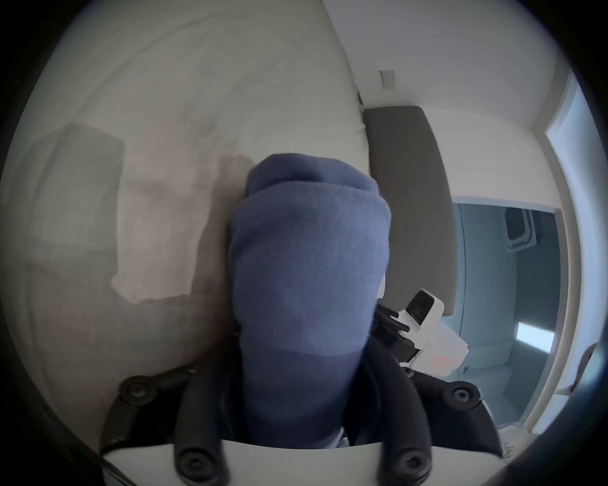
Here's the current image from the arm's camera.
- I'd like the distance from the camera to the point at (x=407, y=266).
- Estimated at 83.6 centimeters.
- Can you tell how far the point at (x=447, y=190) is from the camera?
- 79.4 centimeters, roughly.
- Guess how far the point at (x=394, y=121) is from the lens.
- About 101.1 centimeters from the camera.
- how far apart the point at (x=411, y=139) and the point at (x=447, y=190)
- I get 43.6 centimeters.
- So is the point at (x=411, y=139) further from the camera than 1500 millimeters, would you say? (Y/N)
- N.
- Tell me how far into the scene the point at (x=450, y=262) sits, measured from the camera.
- 73.6 centimeters from the camera.
